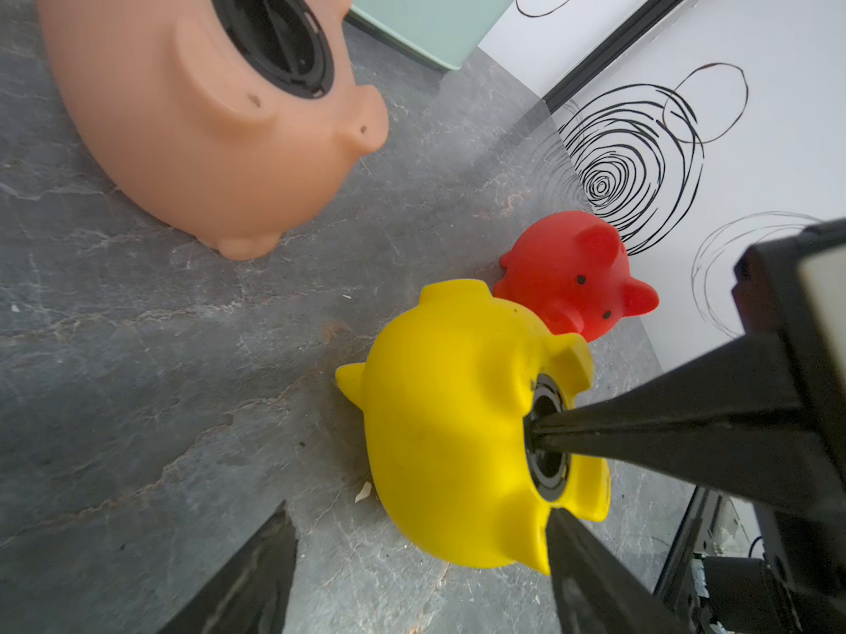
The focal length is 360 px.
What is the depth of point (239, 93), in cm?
9.8
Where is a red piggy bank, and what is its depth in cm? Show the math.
Location: (568, 278)
Edges: (532, 225), (602, 335)
Span in pixels = sqrt((602 - 532)^2 + (335 - 225)^2) = 130 px
True span: about 10.6 cm
Depth = focal length * true span / span in pixels = 360 * 10.6 / 130 = 29.4 cm
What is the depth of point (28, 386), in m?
0.118
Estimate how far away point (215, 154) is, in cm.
11.0
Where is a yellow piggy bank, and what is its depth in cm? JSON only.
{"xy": [466, 368], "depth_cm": 13.1}
